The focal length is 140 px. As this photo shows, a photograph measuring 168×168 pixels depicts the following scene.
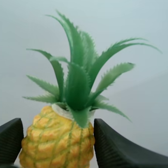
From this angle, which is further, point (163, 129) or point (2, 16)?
point (163, 129)

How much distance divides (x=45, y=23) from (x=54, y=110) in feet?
0.575

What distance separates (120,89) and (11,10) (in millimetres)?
235

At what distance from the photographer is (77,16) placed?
221 mm

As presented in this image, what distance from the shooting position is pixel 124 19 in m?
0.221

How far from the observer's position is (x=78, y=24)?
0.741ft

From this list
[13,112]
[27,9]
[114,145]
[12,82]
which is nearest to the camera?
[114,145]

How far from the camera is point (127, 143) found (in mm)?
79

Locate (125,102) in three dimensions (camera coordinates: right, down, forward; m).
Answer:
(0.085, 0.037, 0.301)

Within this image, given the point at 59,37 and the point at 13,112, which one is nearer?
the point at 59,37

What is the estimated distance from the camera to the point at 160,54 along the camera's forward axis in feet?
0.806

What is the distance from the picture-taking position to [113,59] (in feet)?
0.827

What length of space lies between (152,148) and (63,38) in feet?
1.171

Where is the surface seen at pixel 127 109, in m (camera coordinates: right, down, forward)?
(0.091, 0.054, 0.312)

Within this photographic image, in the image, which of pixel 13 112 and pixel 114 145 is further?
pixel 13 112

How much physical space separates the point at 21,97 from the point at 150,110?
279 mm

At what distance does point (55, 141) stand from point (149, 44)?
21.5cm

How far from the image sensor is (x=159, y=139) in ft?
1.197

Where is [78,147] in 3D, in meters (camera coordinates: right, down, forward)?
(-0.004, 0.043, 0.095)

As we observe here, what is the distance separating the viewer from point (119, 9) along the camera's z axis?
0.705 ft

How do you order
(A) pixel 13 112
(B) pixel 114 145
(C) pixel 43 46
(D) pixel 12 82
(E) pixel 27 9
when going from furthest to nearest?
(A) pixel 13 112 → (D) pixel 12 82 → (C) pixel 43 46 → (E) pixel 27 9 → (B) pixel 114 145

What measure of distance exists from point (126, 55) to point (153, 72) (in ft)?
0.199

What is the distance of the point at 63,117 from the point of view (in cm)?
10.1
